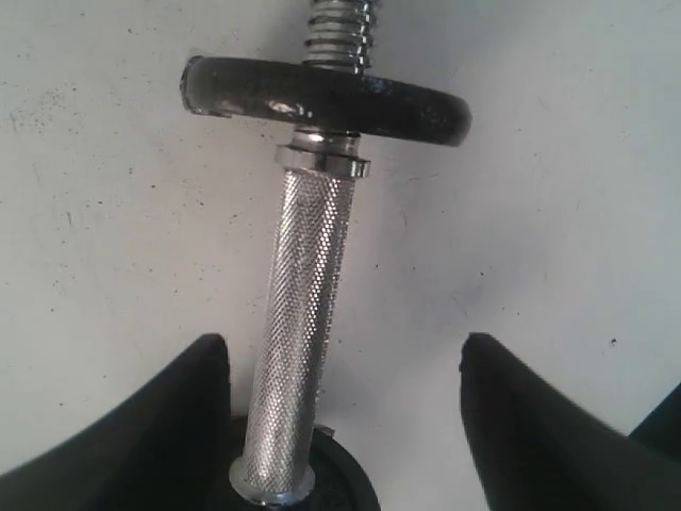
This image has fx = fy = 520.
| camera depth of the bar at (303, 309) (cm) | 17 |
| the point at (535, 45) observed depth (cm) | 26 |
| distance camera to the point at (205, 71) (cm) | 14 |
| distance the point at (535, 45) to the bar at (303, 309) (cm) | 18 |
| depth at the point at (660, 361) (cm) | 33 |
